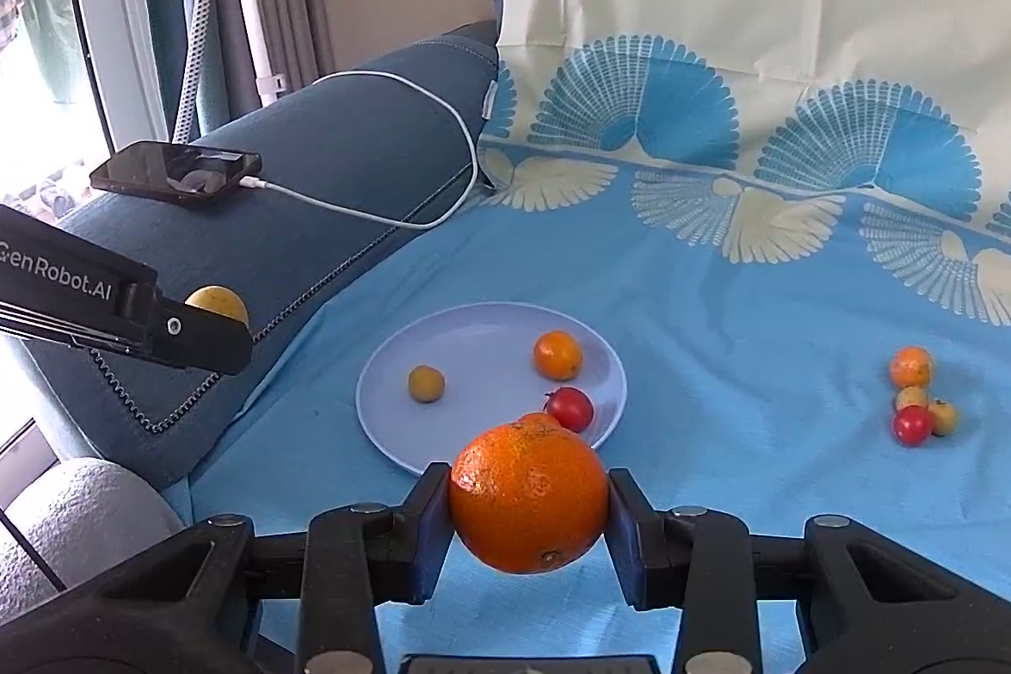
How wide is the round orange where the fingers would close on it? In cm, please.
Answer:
3.0
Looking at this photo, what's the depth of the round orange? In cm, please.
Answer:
11.3
